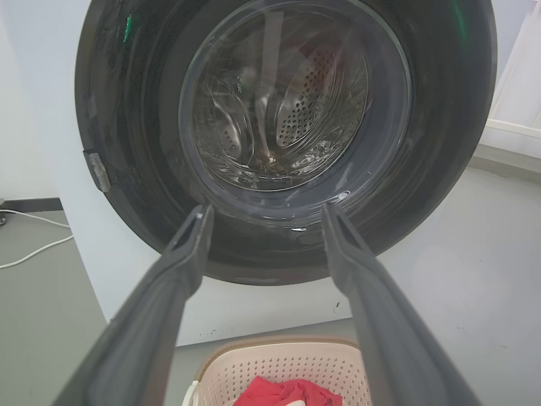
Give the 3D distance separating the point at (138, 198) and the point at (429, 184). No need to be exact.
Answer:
41 centimeters.
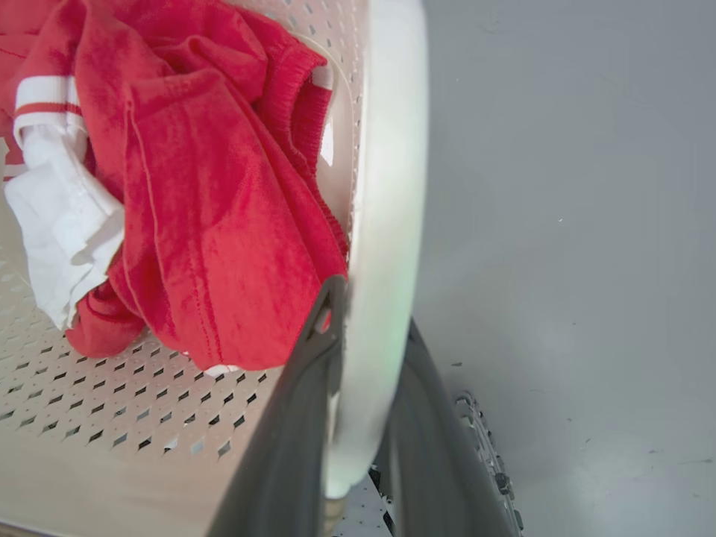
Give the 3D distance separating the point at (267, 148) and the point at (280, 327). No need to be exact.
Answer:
9 centimeters.
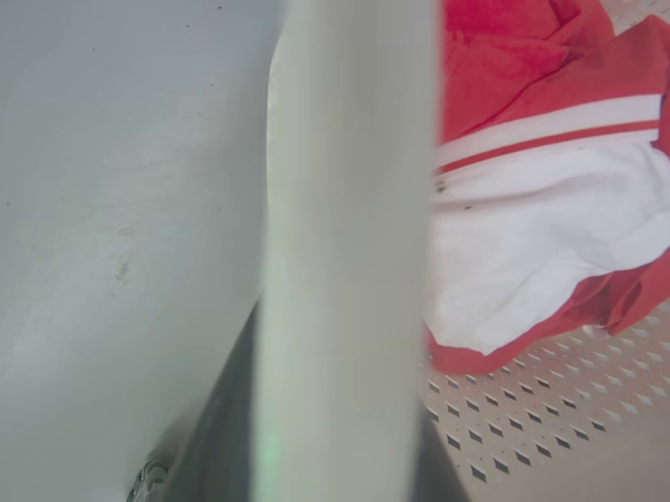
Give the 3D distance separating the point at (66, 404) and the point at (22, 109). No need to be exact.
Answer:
28 centimeters.
